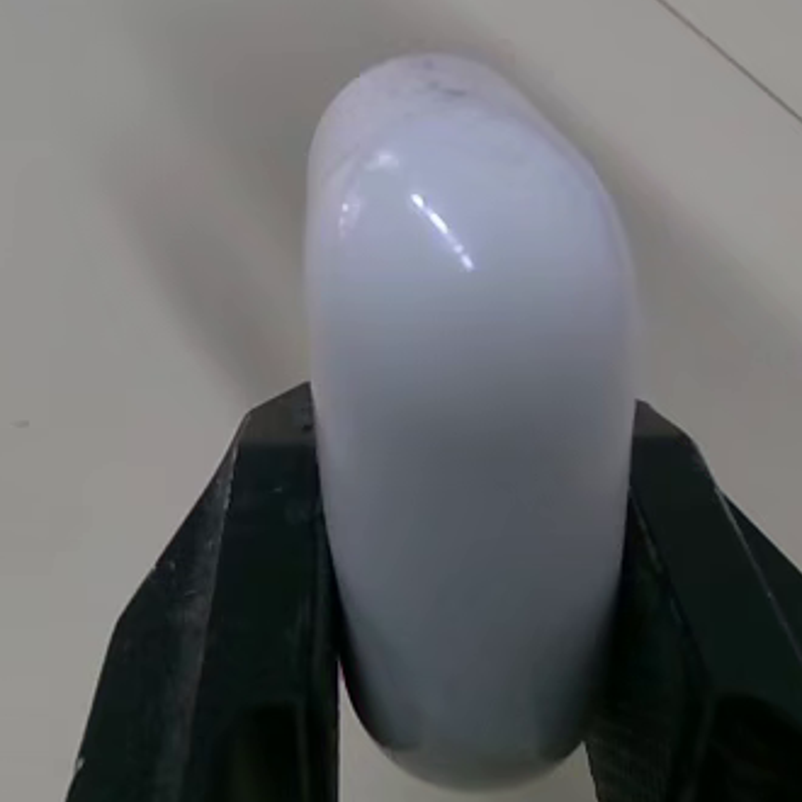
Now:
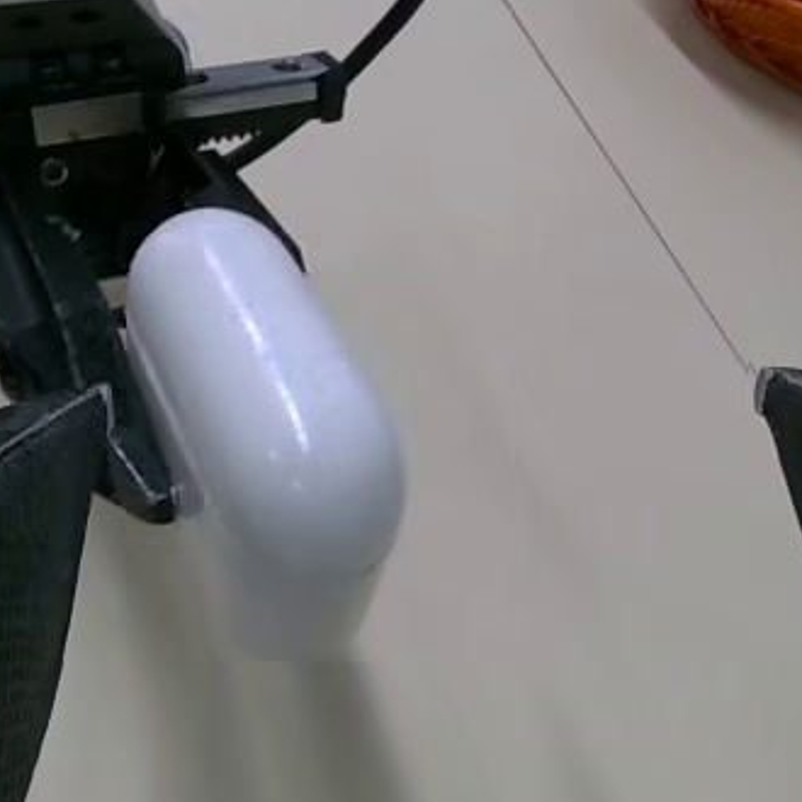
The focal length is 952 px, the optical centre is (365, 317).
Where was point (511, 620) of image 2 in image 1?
hidden
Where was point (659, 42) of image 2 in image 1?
out of view
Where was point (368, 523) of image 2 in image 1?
moved
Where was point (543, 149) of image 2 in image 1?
out of view
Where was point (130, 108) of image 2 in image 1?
out of view
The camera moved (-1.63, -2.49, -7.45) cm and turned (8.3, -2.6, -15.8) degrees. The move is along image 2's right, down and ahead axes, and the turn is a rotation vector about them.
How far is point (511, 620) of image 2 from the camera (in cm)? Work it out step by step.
Same point in image 1: hidden, so can't triangulate
Depth by eye ~ 25.3 cm
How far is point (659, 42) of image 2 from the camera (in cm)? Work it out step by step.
Same point in image 1: out of view, so can't triangulate
Depth by eye ~ 50.3 cm
